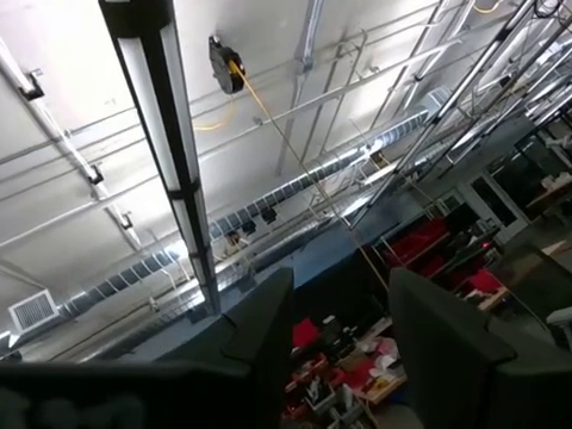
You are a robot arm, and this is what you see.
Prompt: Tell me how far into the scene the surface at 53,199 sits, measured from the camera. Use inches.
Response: about 115.5 inches

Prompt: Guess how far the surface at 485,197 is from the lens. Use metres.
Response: about 5.202 metres

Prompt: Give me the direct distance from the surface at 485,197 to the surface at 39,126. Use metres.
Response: about 5.102 metres

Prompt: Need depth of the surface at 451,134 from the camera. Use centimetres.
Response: about 539.1 centimetres

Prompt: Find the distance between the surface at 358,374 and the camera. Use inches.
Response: about 99.7 inches

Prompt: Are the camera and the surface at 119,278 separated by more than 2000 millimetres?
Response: yes

